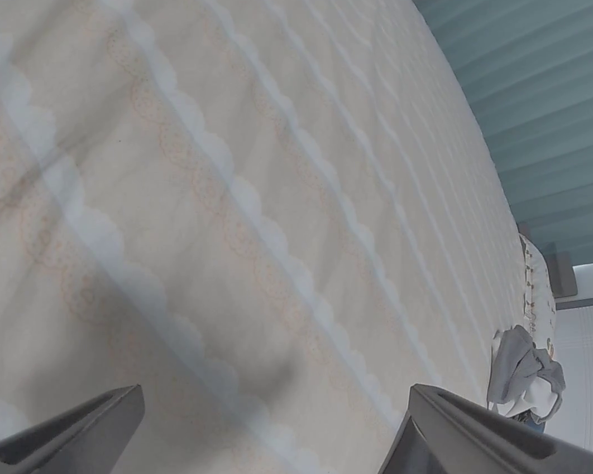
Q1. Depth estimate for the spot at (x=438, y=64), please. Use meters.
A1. 0.728 meters

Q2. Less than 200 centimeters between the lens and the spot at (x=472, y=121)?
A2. yes

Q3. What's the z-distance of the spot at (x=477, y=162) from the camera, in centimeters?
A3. 73.7 centimeters

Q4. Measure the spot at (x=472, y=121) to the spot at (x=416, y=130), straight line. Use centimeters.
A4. 75.6 centimeters

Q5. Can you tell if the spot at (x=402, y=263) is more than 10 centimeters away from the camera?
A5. yes

